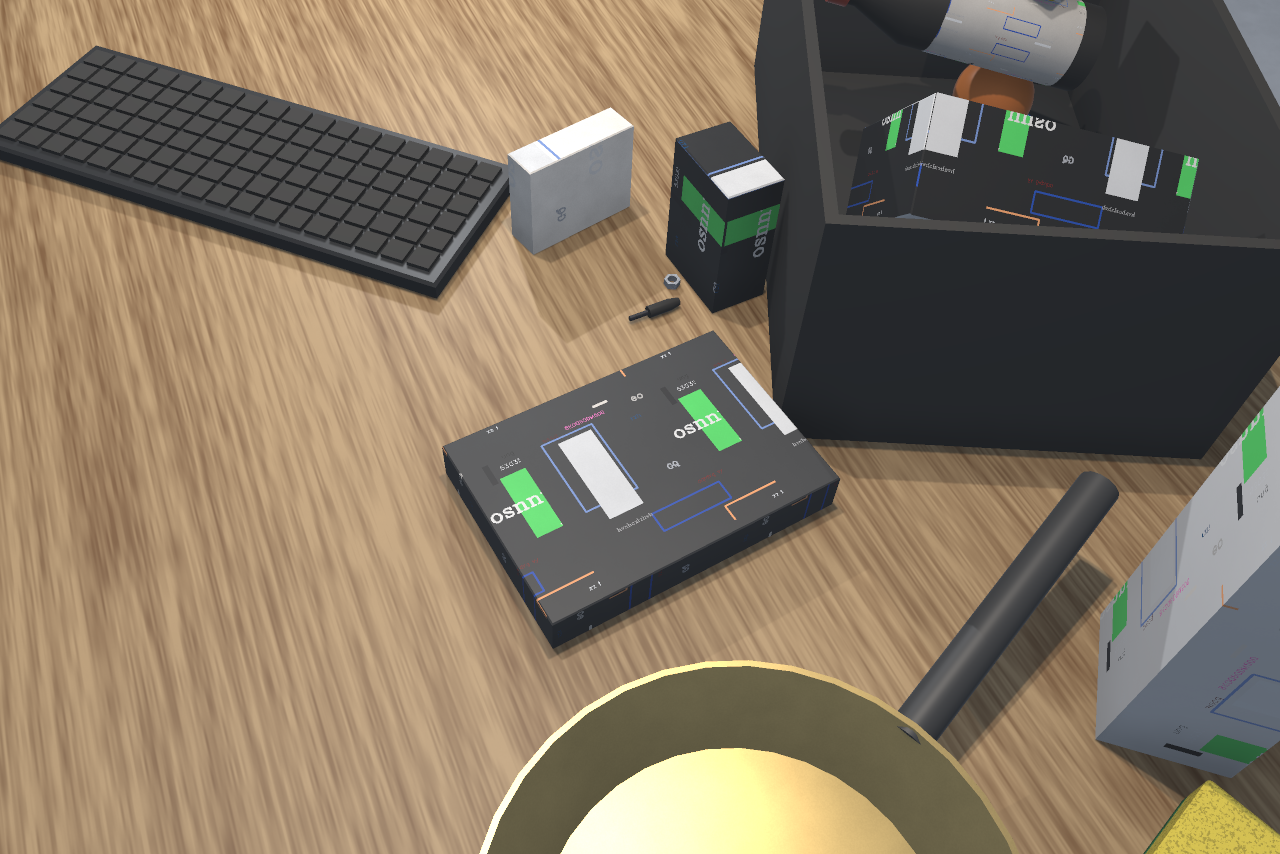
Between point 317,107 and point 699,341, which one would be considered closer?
point 699,341

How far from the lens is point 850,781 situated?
53.4 centimetres

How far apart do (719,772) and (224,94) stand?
1.995ft

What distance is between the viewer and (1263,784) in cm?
54.9

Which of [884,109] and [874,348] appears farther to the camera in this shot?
[884,109]

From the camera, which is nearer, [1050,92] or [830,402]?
[830,402]

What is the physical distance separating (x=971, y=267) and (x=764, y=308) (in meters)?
0.198

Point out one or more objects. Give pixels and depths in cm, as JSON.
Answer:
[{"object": "box", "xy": [1015, 171], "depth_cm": 59.2}]

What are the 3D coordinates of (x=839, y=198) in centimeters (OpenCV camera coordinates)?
(14.4, -16.5, 80.1)

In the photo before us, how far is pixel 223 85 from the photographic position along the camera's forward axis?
0.830m

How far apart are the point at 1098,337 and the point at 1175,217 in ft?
0.283

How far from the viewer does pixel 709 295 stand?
0.721m

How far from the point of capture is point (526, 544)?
0.582m

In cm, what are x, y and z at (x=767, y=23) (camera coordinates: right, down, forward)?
(9.5, -30.0, 82.3)

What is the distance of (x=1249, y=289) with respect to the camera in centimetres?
56.0

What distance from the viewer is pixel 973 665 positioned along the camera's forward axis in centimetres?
52.5

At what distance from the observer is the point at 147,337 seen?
0.693 m

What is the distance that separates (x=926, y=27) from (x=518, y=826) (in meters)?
0.557
